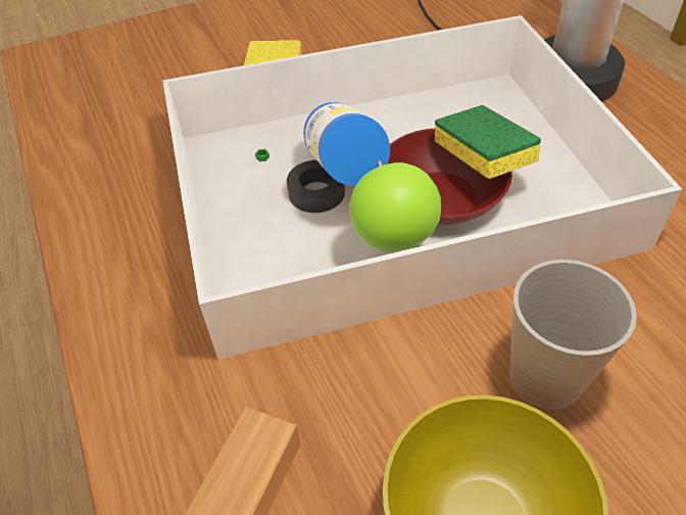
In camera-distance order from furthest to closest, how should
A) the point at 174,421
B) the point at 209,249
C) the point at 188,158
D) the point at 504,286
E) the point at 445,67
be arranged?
the point at 445,67 → the point at 188,158 → the point at 209,249 → the point at 504,286 → the point at 174,421

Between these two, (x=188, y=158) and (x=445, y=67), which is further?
(x=445, y=67)

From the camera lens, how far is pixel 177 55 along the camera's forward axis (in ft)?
2.73

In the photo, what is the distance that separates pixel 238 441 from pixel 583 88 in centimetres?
46.2

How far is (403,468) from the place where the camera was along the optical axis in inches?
16.84

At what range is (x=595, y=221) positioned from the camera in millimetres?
528

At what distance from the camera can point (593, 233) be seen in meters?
0.54

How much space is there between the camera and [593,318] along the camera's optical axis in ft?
1.55

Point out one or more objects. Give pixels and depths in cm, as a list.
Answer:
- bottle [345,141]: 53.4 cm
- sponge [487,141]: 57.6 cm
- cup [567,321]: 49.1 cm

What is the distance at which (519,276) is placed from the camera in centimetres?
55.7

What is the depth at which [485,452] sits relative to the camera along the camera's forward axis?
45.3 centimetres

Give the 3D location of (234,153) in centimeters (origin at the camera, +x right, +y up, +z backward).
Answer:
(-11.7, 11.1, -69.3)

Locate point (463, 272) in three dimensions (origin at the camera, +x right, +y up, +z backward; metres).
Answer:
(0.100, -0.012, -0.530)

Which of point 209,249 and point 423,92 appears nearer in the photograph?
point 209,249

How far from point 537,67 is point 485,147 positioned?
196 millimetres

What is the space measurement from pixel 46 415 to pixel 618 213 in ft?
4.69

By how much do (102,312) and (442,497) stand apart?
1.066 ft

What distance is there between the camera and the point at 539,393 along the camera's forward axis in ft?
1.54
